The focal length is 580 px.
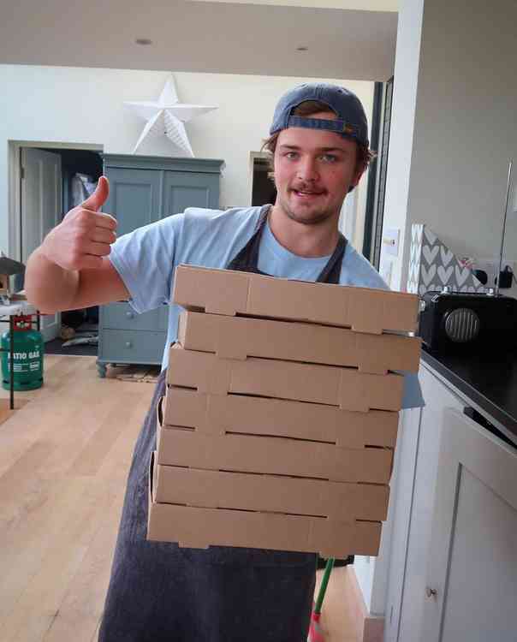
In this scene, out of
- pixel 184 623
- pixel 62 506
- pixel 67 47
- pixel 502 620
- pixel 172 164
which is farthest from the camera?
pixel 172 164

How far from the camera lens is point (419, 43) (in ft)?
6.12

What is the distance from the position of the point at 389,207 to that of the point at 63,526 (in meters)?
1.94

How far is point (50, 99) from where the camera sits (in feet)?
17.0

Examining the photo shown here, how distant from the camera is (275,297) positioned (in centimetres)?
85

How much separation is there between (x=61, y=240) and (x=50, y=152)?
224 inches

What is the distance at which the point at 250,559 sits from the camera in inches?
45.1

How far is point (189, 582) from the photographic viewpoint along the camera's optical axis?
1.21 meters

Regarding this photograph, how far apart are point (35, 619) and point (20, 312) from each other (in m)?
2.63

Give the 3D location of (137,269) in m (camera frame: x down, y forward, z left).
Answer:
(-0.10, 1.12, 0.24)

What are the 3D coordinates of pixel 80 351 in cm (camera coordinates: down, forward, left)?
(30, 576, 177)

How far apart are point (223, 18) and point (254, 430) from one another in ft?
7.63

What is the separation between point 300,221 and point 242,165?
4381mm

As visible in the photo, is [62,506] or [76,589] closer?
[76,589]

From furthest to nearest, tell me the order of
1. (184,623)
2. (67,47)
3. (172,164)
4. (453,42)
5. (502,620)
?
(172,164), (67,47), (453,42), (184,623), (502,620)

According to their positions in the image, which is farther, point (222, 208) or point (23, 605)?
point (222, 208)

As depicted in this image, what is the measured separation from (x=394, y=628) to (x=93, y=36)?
3.00 metres

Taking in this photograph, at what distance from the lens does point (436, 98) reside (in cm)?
189

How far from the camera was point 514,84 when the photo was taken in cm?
190

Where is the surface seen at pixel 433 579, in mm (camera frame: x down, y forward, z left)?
(565, 1261, -382)

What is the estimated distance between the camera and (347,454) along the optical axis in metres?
0.90

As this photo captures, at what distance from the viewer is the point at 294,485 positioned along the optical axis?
2.98ft

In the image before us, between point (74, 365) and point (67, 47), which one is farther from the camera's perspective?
point (74, 365)
